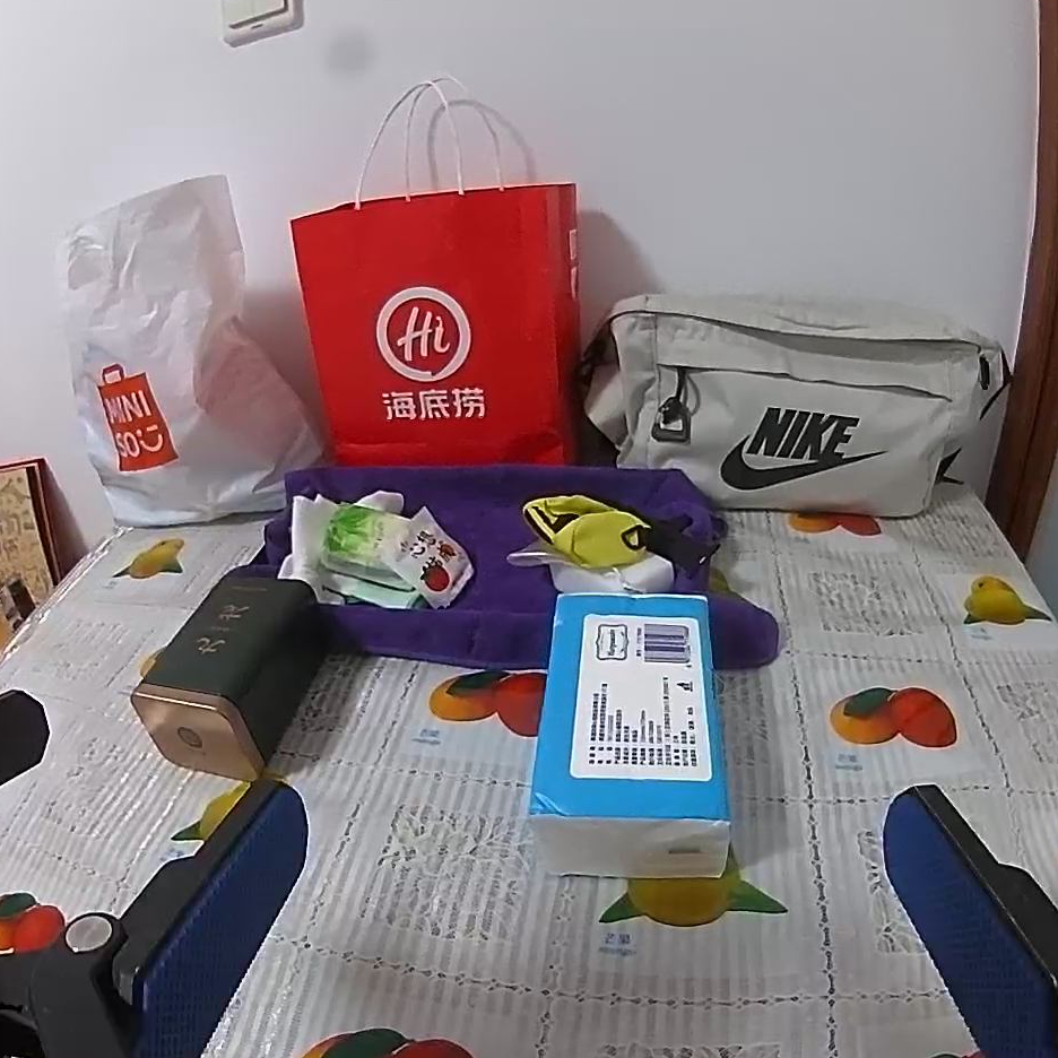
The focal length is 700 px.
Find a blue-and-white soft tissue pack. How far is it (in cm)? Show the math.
Position in the image: (629, 766)
Endpoints: (538, 735), (720, 735)
Span in the image = 720 - 538 = 182 px
Real span ≈ 8.7 cm
Depth = focal length · real span / span in the image = 700 · 8.7 / 182 = 33.5 cm
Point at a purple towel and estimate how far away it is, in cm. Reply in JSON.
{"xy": [497, 623], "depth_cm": 43.1}
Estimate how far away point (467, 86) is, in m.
0.523
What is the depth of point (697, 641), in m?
0.376
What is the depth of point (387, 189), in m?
0.583
